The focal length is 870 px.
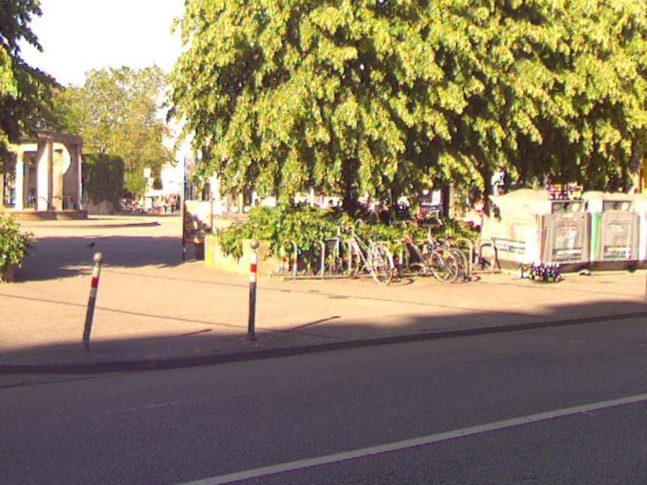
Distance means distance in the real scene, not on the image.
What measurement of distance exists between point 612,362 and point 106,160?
65.8 m

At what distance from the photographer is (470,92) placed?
60.9ft

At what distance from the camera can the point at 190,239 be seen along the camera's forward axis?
18866 millimetres

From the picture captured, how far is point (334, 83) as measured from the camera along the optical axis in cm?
1638

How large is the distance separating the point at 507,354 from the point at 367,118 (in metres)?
8.10

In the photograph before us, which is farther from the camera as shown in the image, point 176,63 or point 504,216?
point 504,216

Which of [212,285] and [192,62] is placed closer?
[212,285]

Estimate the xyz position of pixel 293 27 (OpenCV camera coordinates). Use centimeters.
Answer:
(-56, -377, 1590)

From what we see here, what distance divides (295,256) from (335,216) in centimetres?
104

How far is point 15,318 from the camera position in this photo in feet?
32.1

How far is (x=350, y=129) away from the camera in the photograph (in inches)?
639

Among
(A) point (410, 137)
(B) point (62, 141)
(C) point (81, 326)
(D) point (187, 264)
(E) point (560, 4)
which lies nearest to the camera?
(C) point (81, 326)

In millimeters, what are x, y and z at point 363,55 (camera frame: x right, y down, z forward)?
(703, -3363, 16655)

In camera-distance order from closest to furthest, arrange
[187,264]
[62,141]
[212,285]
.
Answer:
[212,285] → [187,264] → [62,141]

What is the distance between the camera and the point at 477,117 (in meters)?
18.4

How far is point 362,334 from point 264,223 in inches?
247

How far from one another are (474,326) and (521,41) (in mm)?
8722

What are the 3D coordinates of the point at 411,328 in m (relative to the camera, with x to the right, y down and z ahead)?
(1.00, 0.98, 10.95)

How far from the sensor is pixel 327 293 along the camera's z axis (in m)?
13.3

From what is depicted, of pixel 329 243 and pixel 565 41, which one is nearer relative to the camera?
pixel 329 243

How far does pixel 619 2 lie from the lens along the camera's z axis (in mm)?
20616

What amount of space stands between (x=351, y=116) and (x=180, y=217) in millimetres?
5014

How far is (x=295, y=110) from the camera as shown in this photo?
1612cm
